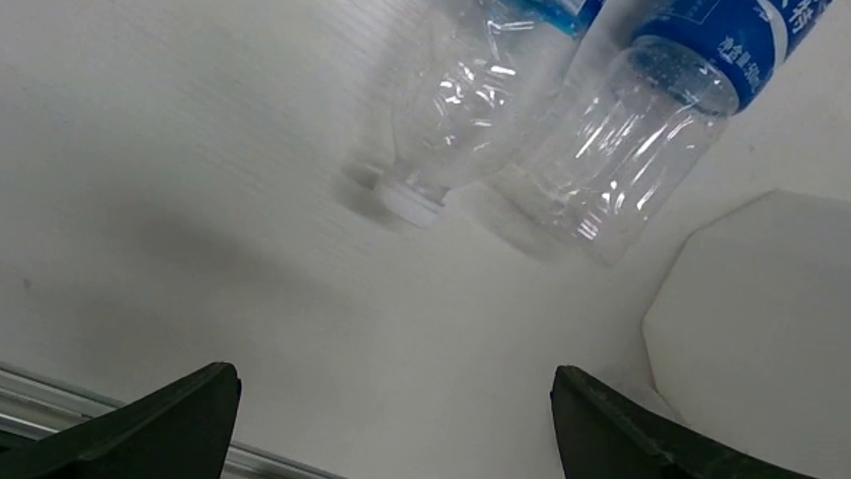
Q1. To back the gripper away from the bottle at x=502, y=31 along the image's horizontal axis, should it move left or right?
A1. left

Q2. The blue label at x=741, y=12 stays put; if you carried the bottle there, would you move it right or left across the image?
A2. right

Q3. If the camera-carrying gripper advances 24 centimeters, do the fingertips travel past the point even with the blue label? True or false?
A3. true

